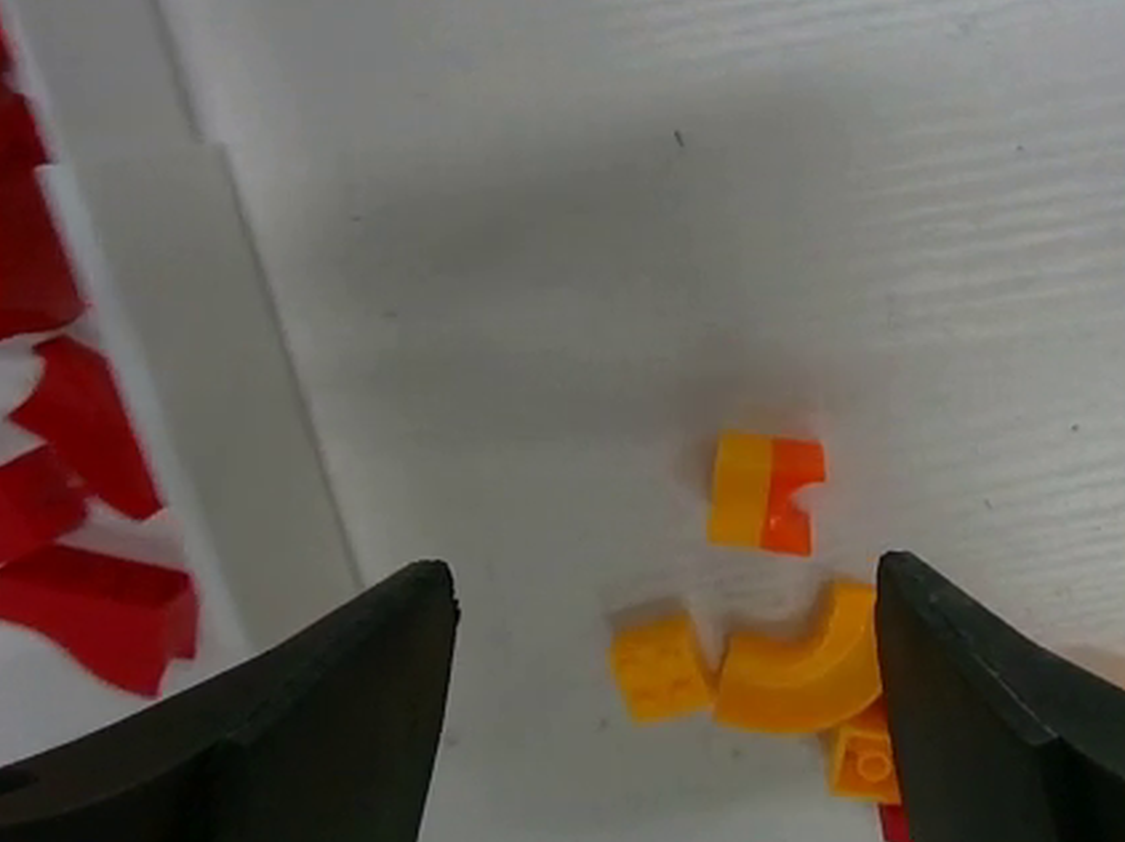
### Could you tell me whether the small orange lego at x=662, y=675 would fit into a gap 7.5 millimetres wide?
no

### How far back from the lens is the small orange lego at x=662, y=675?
I'd say 0.204 metres.

